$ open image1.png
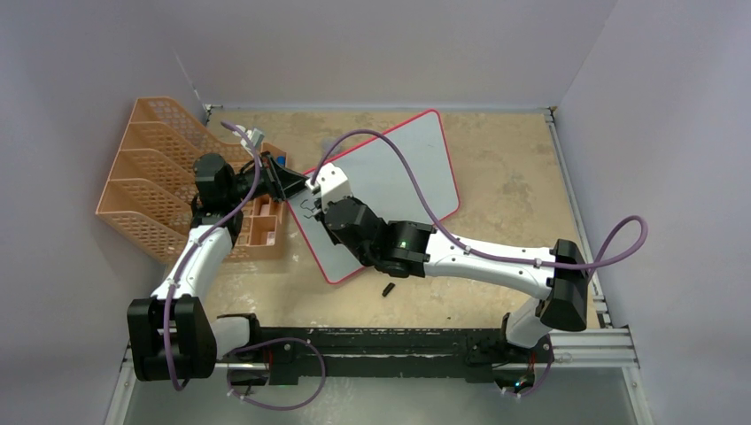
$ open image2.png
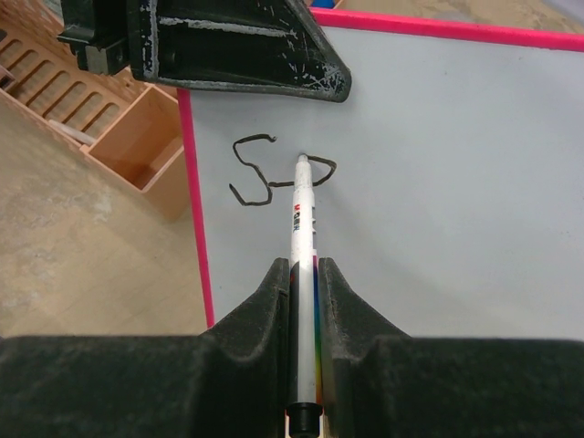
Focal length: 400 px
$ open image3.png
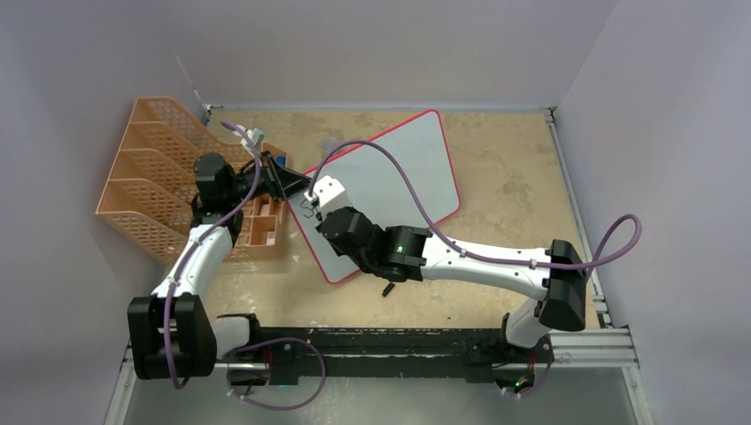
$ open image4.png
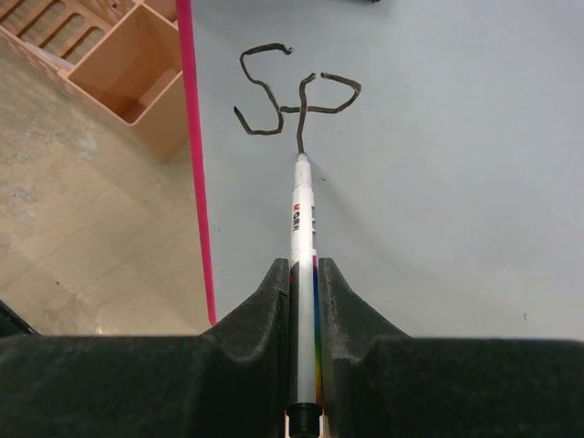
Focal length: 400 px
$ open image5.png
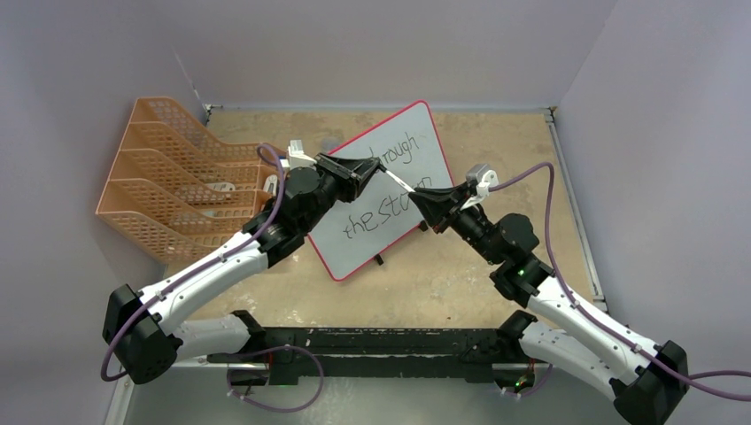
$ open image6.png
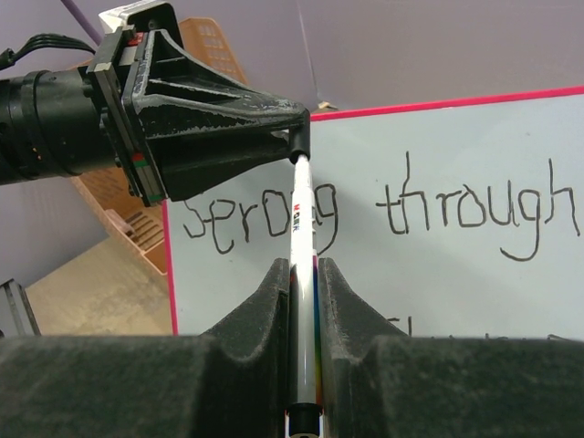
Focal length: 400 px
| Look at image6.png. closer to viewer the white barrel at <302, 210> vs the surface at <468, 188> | The white barrel at <302, 210>. |
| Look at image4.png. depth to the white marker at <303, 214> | 0.16 metres. |
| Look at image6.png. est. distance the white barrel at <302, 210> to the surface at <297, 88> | 0.83 metres. |
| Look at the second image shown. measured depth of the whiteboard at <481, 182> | 0.21 metres. |
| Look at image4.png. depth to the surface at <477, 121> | 0.18 metres. |
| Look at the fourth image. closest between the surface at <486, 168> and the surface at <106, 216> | The surface at <486, 168>. |
